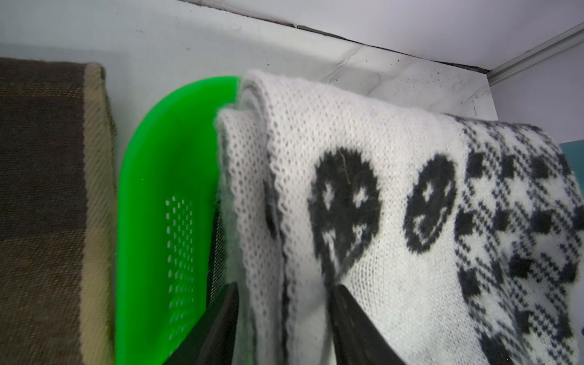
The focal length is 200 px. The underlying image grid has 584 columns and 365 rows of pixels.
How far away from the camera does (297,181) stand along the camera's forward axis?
7.9cm

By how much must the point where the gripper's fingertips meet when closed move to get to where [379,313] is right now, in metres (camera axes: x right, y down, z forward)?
(0.050, 0.018, 0.017)

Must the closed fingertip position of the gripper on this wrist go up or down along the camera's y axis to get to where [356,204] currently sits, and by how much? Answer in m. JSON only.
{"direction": "up", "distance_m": 0.039}

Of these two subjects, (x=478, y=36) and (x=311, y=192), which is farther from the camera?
(x=478, y=36)

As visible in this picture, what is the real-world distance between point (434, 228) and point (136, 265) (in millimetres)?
178

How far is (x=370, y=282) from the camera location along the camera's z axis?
0.11m

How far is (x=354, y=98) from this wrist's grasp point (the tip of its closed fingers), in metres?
0.10

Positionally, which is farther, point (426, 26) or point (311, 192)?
point (426, 26)

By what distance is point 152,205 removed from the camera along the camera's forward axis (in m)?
0.11

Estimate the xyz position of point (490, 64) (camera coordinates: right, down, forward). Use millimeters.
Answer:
(469, -252, 475)

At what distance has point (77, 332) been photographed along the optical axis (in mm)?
117

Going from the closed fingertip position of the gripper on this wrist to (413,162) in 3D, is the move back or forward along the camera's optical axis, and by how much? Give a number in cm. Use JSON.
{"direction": "forward", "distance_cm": 2.6}

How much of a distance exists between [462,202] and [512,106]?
0.56m

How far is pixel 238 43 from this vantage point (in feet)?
0.78

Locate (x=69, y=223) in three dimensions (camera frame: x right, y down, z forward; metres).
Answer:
(-0.137, 0.025, 0.127)

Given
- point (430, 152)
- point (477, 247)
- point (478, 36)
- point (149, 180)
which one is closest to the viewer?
point (149, 180)

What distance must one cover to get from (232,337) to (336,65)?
0.32 metres

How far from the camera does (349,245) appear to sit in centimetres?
9.6

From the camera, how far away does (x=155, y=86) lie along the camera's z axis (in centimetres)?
19.7

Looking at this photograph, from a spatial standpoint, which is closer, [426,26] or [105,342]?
[105,342]

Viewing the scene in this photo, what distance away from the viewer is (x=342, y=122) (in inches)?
3.63

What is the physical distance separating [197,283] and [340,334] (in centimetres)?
13.3

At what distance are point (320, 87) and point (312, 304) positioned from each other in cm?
8.7

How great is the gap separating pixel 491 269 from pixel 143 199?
10.25 inches

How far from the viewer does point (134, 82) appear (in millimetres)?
190

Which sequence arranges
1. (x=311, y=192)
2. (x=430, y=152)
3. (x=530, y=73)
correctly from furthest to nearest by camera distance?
1. (x=530, y=73)
2. (x=430, y=152)
3. (x=311, y=192)

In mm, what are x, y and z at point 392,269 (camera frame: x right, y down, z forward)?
(60, 49, 118)
